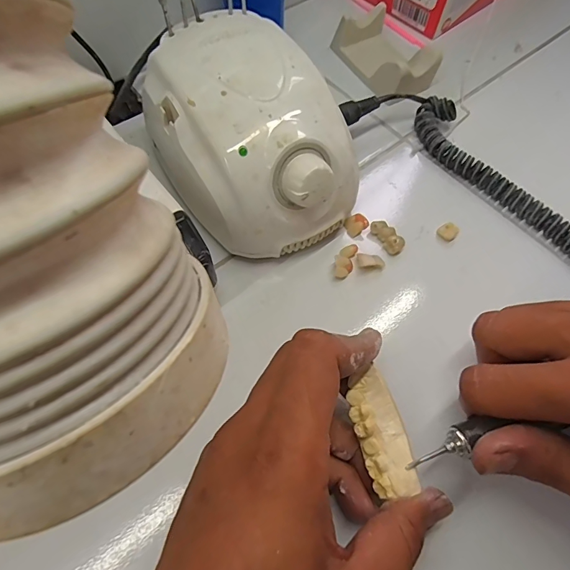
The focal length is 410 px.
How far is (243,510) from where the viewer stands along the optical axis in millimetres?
142

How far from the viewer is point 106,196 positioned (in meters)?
0.06

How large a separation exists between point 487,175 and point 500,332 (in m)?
0.14

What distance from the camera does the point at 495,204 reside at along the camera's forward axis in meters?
0.30

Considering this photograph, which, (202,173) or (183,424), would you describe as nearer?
(183,424)

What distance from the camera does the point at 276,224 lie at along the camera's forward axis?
23.9 cm

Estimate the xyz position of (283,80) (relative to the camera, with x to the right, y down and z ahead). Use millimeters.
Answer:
(-1, -115, 228)

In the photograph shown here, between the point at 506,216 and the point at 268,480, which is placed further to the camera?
the point at 506,216

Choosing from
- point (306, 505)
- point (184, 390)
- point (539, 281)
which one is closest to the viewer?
point (184, 390)

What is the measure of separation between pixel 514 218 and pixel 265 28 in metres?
0.21

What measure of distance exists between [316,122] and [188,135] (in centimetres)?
7.3

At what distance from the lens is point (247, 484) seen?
0.14m

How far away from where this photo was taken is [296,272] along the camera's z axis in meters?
0.27

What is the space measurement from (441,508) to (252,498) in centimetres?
9.5

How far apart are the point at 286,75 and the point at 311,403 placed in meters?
0.18

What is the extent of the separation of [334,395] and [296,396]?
0.02 m

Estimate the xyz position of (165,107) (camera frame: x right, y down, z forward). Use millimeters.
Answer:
(-71, -104, 239)

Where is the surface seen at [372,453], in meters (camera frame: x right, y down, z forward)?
(0.041, 0.080, 0.192)

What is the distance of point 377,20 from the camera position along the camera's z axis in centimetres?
35.1

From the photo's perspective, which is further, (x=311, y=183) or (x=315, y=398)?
(x=311, y=183)

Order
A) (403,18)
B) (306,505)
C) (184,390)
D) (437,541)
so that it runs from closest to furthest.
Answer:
1. (184,390)
2. (306,505)
3. (437,541)
4. (403,18)

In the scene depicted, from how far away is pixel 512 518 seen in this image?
20.3cm

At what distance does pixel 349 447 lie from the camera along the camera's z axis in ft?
0.65
